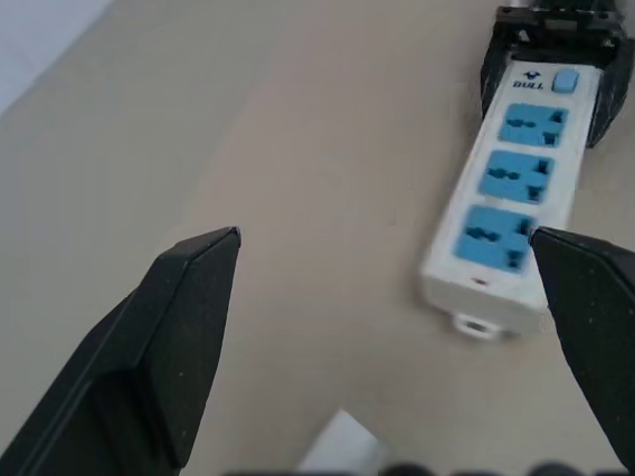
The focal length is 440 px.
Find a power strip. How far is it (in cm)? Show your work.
Pixel: (519, 177)
Edge pixels: (459, 182), (570, 211)
Apparent span = √((570 - 459)² + (211 - 182)²) = 115 px
Actual span ≈ 5.8 cm
Distance from the camera = focal length × actual span / apparent span = 440 × 5.8 / 115 = 22.2 cm
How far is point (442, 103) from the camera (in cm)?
34.8
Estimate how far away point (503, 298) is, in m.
0.201
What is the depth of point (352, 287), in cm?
26.8
